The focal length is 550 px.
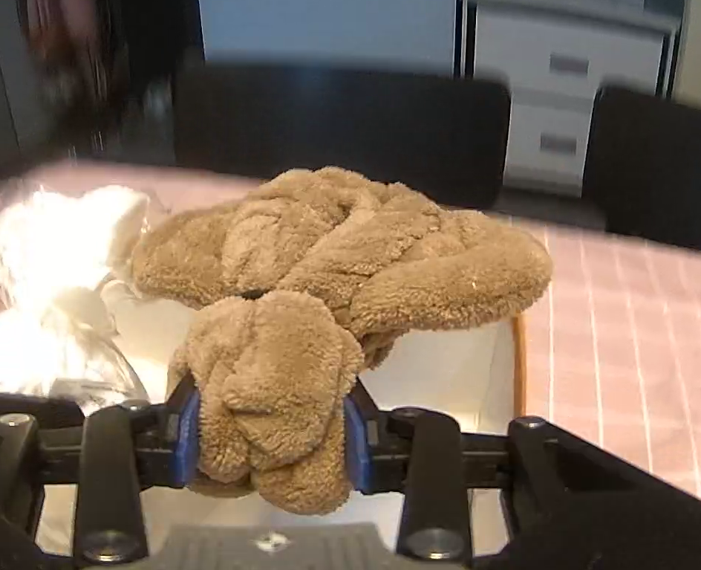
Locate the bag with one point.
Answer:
(53, 287)

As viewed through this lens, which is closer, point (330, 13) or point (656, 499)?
point (656, 499)

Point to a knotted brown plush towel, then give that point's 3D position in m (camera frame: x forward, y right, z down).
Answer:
(343, 257), at (0.139, -0.002, -0.007)

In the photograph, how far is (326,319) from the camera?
0.124 metres

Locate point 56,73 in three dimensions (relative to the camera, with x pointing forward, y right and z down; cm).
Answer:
(230.9, -141.8, -102.9)

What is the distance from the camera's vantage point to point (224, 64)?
626mm

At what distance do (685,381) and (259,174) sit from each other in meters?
0.521

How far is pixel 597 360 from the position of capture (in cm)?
40.1

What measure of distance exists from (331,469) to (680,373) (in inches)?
15.03

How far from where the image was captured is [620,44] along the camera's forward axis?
1549mm

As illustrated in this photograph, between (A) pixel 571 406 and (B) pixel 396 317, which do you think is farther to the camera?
(A) pixel 571 406

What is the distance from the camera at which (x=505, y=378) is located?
273 mm

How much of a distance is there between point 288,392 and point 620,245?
1.669 ft

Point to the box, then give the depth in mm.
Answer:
[517, 354], 256 mm

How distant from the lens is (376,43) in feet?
5.603

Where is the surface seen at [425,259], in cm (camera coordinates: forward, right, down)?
(14.0, 1.9, -0.6)

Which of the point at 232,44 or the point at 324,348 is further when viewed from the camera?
the point at 232,44

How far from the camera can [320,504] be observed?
4.54 inches

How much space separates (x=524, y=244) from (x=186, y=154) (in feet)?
2.021

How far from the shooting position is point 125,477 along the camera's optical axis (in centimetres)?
7.0
